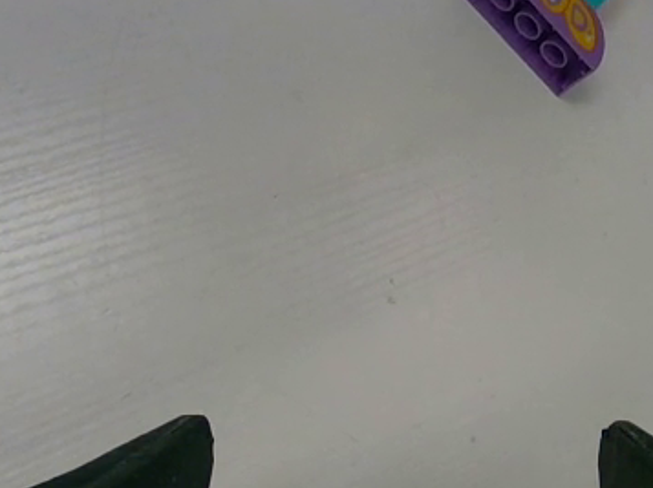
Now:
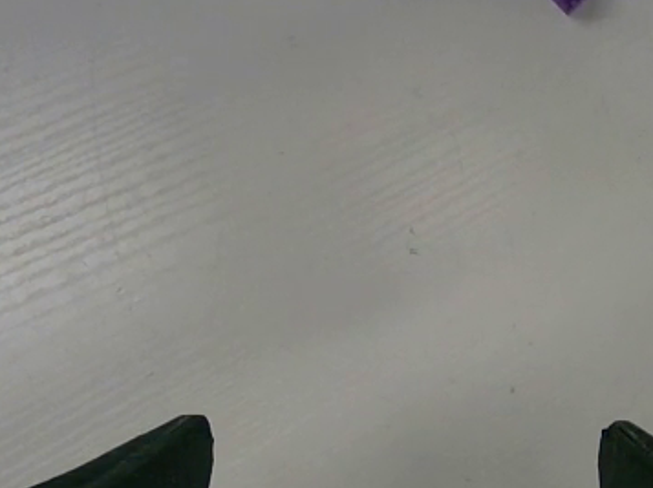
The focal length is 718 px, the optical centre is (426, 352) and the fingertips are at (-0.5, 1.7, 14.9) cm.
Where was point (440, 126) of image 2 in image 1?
[427, 186]
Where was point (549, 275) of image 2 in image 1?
[517, 334]
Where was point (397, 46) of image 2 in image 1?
[394, 109]
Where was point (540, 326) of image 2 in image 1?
[504, 381]
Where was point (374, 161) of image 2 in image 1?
[362, 212]
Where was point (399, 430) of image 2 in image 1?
[362, 469]
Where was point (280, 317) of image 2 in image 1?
[259, 350]
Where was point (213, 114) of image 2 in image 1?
[214, 153]
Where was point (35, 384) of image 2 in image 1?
[11, 395]
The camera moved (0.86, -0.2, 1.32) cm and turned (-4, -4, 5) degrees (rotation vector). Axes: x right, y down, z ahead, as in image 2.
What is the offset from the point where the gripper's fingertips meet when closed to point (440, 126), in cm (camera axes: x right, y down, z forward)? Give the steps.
In image 1: (427, 186)
Lens distortion: small
Without the rotation = (427, 186) rotated by (4, 4, -5) degrees = (461, 130)
Disparity in x = 461 - 440 = 21 px
Pixels from centre = 461 - 426 = 35 px
Depth = (focal length * move right - pixels from centre * move ahead) / disparity = (718 * 0.86 - 35 * 1.32) / 21 = (617.48 - 46.2) / 21 = 571.28 / 21 = 27.2 cm
Right of the camera = (x - centre x) * depth / focal length = (440 - 426) * 27.2 / 718 = 0.5 cm
Down from the camera = (y - centre y) * depth / focal length = (126 - 352) * 27.2 / 718 = -8.6 cm
From the fingertips = (right, down, depth) - fingertips = (0.5, -8.6, 27.2) - (-0.5, 1.7, 14.9) = (1.0, -10.3, 12.3) cm
Between the fingers? no
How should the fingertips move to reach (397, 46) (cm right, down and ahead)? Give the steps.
In image 1: (394, 109)
Lens distortion: small
Without the rotation = (394, 109) rotated by (4, 4, -5) degrees = (420, 54)
Disparity in x = 420 - 397 = 23 px
Pixels from centre = 420 - 426 = -6 px
Depth = (focal length * move right - pixels from centre * move ahead) / disparity = (718 * 0.86 - (-6) * 1.32) / 23 = (617.48 - (-7.92)) / 23 = 625.4 / 23 = 27.2 cm
Right of the camera = (x - centre x) * depth / focal length = (397 - 426) * 27.2 / 718 = -1.1 cm
Down from the camera = (y - centre y) * depth / focal length = (46 - 352) * 27.2 / 718 = -11.6 cm
From the fingertips = (right, down, depth) - fingertips = (-1.1, -11.6, 27.2) - (-0.5, 1.7, 14.9) = (-0.6, -13.3, 12.3) cm
Between the fingers? no
